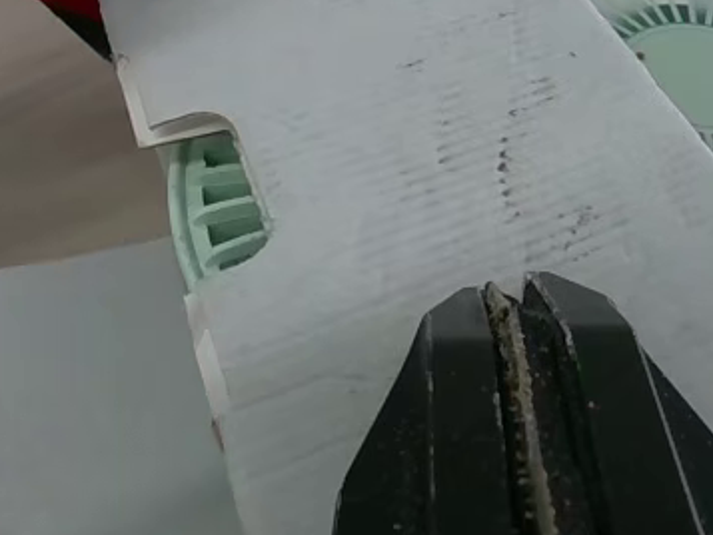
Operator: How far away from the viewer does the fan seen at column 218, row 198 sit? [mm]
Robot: around 125 mm
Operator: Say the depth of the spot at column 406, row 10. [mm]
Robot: around 139 mm
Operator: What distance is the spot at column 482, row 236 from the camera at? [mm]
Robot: around 111 mm
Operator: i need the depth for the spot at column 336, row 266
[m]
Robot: around 0.110 m
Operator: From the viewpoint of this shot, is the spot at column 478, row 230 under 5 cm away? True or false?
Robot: false
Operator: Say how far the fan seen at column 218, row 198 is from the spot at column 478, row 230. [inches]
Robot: around 1.6 in
